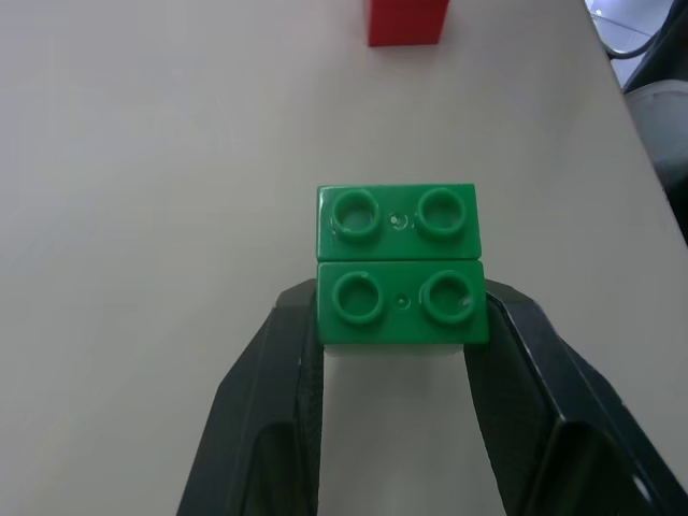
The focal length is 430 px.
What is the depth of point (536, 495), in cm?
6.6
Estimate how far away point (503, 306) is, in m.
0.079
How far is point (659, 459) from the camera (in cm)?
5.7
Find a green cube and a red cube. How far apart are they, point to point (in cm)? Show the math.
Green cube: at (414, 220), depth ~ 8.8 cm
Red cube: at (398, 22), depth ~ 17.4 cm
Gap in the image plane ~ 9.1 cm
Depth gap = 17.4 - 8.8 = 8.6 cm
Total distance = sqrt(gap in the image plane**2 + depth gap**2) = sqrt(9.1**2 + 8.6**2) = 12.5 cm
